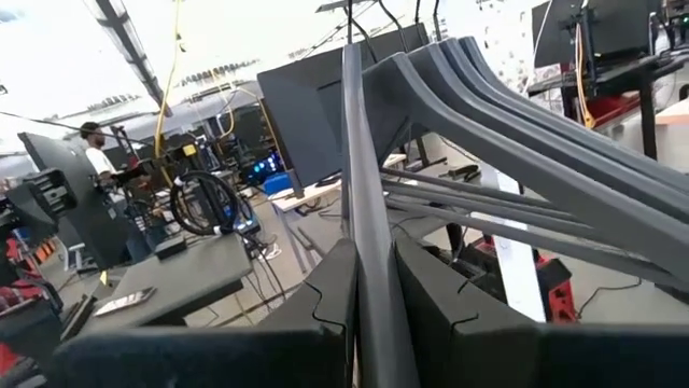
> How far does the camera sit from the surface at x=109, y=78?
12.0 feet
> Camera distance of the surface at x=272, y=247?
12.1 feet
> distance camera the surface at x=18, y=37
10.5 feet
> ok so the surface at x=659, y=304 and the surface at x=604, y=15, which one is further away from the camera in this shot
the surface at x=604, y=15
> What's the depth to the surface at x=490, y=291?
3.9 feet
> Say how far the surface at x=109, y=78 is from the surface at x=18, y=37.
2.4 feet
